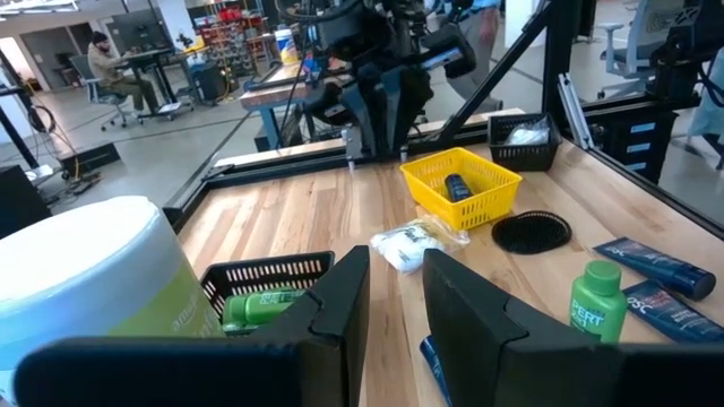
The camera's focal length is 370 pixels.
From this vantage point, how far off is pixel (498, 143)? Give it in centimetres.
66.9cm

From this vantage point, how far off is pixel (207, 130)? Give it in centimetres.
417.1cm

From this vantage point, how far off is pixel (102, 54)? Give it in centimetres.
402.6cm

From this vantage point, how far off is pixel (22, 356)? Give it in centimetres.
16.4cm

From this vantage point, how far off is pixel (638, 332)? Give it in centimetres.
32.0cm

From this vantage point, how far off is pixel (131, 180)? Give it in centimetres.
328.9cm

